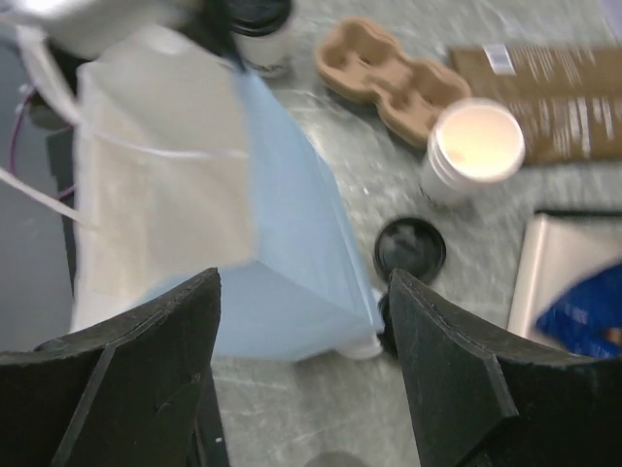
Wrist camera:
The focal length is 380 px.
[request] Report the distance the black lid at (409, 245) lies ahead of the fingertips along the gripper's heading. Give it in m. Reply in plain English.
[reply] The approach-axis offset between the TCP and the black lid at (409, 245) is 0.23 m.
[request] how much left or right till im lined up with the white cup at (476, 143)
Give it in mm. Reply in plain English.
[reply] The left-right offset of the white cup at (476, 143) with respect to the end effector is 169 mm to the right.
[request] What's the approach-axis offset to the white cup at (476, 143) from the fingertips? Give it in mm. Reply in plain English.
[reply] The approach depth from the fingertips to the white cup at (476, 143) is about 245 mm.
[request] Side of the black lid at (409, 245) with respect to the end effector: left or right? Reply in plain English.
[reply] With the gripper as reference, the black lid at (409, 245) sits to the right.
